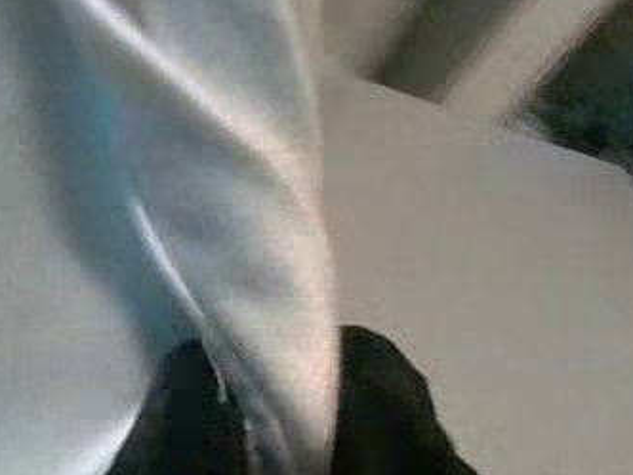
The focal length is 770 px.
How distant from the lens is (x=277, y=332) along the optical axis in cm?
7.1

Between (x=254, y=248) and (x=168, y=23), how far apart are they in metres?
0.023

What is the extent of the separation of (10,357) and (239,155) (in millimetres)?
47

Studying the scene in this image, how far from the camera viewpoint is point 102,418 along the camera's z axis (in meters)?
0.090

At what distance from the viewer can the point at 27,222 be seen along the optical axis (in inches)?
3.73

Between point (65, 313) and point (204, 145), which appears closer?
point (204, 145)

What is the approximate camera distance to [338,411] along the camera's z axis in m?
0.070

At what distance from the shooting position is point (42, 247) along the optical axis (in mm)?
94

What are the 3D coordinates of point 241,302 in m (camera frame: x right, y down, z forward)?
(-0.007, 0.006, 0.071)

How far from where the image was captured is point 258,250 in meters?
0.072

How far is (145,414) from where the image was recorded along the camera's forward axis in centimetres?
6.8

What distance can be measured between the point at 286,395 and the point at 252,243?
1.4cm

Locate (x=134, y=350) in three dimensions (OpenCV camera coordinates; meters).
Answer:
(-0.023, 0.014, 0.094)

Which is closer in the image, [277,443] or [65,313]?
[277,443]

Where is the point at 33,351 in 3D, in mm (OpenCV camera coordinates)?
(-37, 15, 96)

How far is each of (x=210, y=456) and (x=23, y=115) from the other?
0.171ft

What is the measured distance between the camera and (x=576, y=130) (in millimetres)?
973

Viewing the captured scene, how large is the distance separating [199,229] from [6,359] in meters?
0.041

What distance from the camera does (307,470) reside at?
0.068 m
